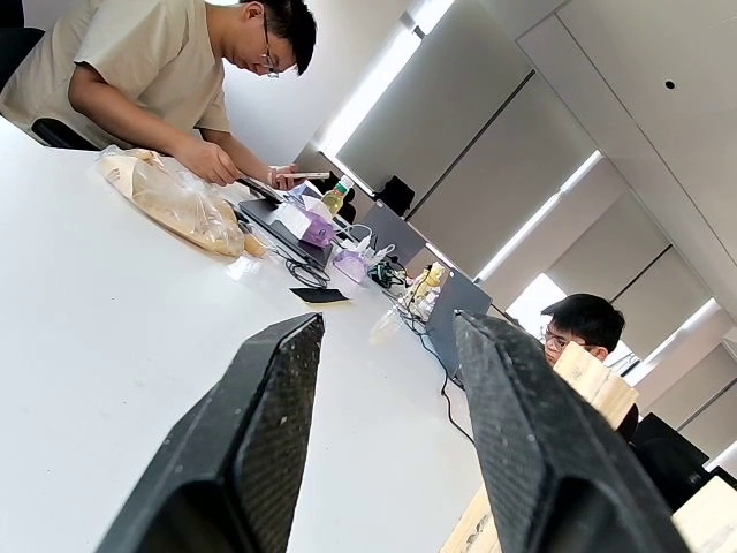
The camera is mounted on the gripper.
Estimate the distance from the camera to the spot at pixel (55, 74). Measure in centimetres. 76.1 cm
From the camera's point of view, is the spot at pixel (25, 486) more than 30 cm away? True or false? False
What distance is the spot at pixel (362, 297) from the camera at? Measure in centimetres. 93.7 cm
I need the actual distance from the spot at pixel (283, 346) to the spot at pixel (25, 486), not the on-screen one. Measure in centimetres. 19.8 cm
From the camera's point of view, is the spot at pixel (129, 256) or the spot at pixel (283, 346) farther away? The spot at pixel (129, 256)
